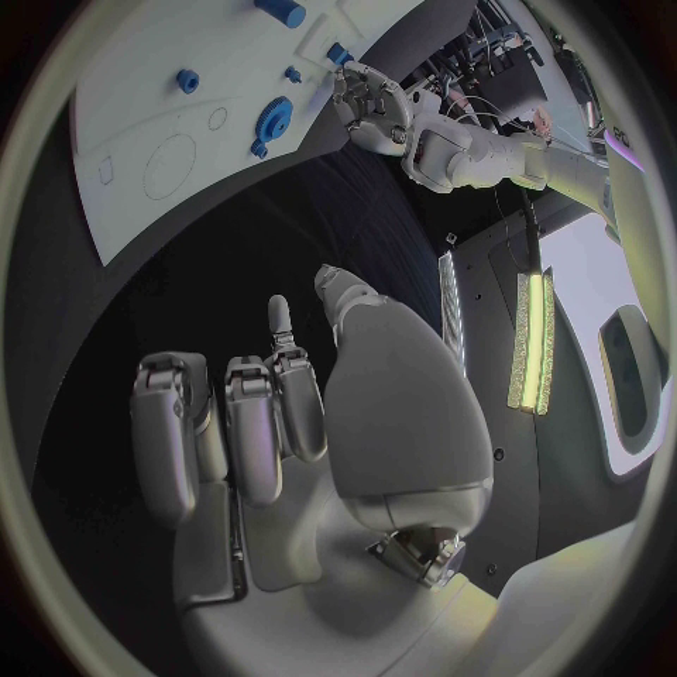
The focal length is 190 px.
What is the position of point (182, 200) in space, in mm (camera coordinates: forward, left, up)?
(170, 190, 138)

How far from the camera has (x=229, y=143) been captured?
0.168m

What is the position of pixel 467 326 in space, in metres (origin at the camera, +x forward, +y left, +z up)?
(1.979, -1.628, 0.116)

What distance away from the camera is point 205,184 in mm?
187

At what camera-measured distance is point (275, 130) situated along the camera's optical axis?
0.198 metres

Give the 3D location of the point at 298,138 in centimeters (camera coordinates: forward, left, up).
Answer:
(30.8, 7.3, 33.1)

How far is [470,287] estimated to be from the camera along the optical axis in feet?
7.243

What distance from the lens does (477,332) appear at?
72.09 inches

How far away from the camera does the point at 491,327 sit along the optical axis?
1.705 meters

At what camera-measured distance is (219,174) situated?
0.198 meters

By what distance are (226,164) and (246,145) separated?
0.035 m

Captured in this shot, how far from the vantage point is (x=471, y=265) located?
7.720 feet

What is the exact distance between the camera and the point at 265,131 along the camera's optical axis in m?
0.193
